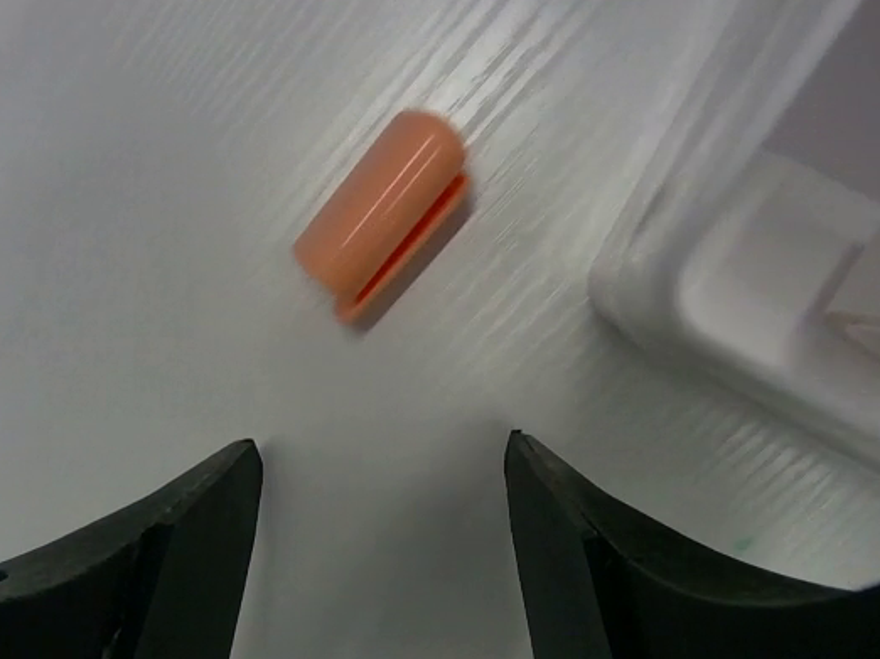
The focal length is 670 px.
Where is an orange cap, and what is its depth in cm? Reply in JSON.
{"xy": [405, 187], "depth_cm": 12.8}
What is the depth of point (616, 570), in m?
0.079
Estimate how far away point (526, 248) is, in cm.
14.5
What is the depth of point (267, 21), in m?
0.147
